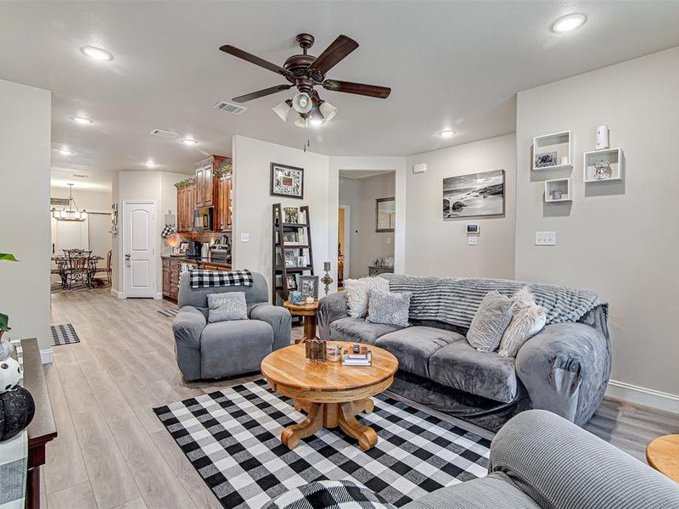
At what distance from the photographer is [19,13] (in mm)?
2356

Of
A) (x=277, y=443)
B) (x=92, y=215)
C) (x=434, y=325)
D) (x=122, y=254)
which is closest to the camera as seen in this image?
(x=277, y=443)

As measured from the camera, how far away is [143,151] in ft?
19.4

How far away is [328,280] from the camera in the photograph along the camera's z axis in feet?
14.1

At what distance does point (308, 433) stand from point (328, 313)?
61.1 inches

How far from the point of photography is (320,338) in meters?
3.82

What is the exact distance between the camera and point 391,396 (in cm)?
282

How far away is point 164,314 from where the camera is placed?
19.5 feet

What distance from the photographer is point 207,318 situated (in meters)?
3.49

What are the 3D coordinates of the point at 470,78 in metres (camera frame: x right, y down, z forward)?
(1.15, -1.54, 3.09)

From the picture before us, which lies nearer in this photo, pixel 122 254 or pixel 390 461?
pixel 390 461

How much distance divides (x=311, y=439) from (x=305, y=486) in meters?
1.57

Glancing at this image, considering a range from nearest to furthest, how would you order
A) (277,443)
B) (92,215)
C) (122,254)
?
1. (277,443)
2. (122,254)
3. (92,215)

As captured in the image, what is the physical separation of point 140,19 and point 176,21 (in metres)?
0.23

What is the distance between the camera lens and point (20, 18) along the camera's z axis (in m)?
2.40

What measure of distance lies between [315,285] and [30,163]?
3089 millimetres

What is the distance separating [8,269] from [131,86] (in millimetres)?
2068

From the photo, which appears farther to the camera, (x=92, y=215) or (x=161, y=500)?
(x=92, y=215)

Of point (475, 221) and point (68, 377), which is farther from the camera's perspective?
point (475, 221)

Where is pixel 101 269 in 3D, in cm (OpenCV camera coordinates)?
(-658, 41, 1003)

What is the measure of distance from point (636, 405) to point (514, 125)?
3120 millimetres

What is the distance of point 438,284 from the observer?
3.38 m

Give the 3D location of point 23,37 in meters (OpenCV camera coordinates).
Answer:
(-2.28, -1.57, 2.63)
